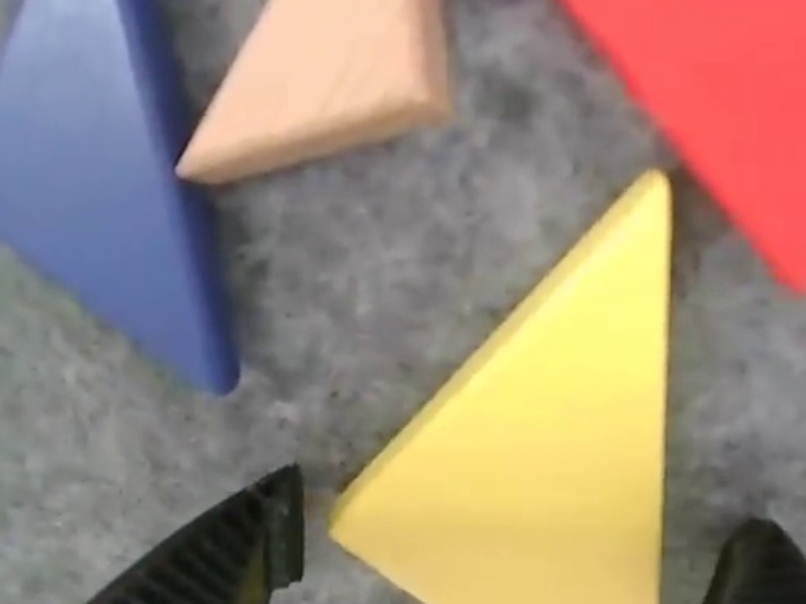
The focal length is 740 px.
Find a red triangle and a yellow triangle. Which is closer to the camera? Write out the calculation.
Red triangle: at (731, 100), depth ~ 8.6 cm
Yellow triangle: at (551, 458), depth ~ 10.7 cm
Compare the depths: 8.6 < 10.7
Closer: red triangle
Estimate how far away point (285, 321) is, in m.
0.112
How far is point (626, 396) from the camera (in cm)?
10.2
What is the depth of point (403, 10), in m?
0.082
